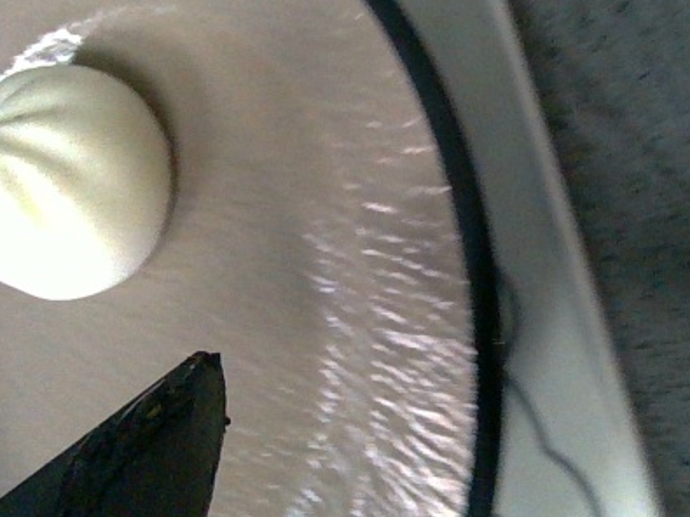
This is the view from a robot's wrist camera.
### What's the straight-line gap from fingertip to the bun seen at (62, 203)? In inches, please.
approx. 4.7 inches

